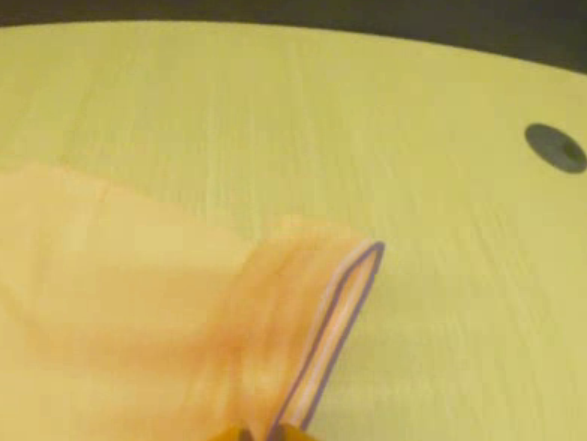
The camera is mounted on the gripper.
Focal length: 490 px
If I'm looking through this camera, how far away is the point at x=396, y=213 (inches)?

I'd say 9.5 in.

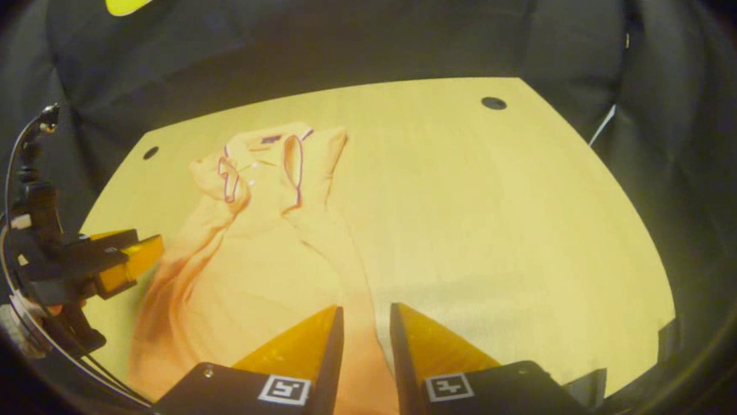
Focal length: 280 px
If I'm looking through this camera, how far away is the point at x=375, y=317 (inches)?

I'd say 9.9 in.

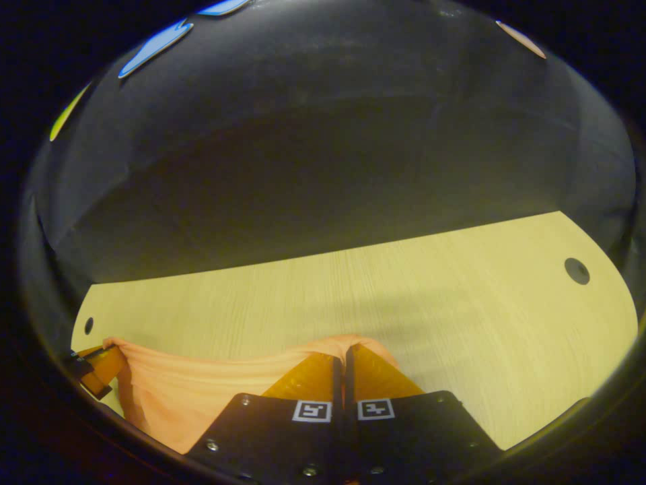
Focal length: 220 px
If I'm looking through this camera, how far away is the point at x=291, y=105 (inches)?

I'd say 6.0 in.

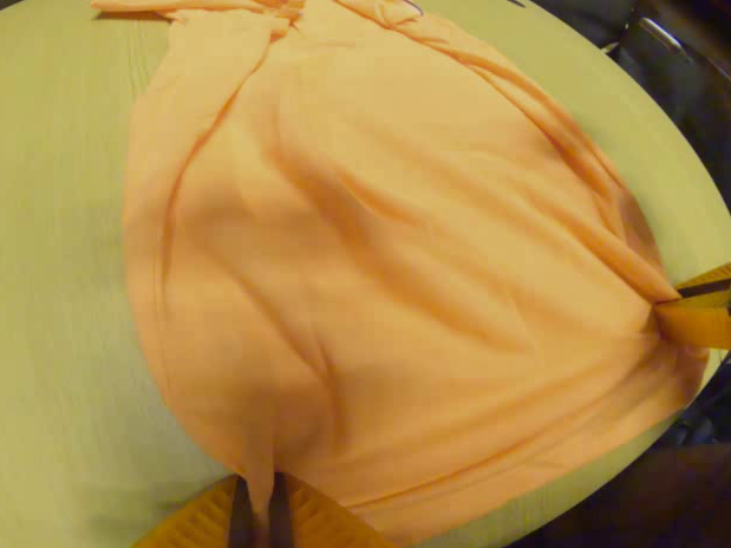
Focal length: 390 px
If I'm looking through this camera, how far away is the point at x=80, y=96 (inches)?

I'd say 6.5 in.

